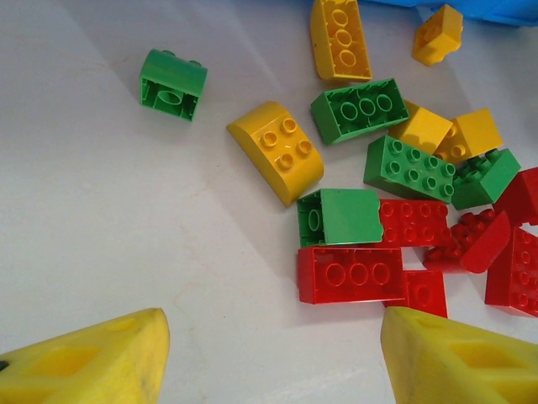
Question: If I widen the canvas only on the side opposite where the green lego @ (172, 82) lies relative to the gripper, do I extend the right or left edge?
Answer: right

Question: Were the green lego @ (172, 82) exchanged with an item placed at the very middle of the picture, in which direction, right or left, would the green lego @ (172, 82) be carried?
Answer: right

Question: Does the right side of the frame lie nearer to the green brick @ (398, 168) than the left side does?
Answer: yes

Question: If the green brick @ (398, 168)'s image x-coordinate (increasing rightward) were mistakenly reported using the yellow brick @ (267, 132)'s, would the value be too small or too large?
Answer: too small

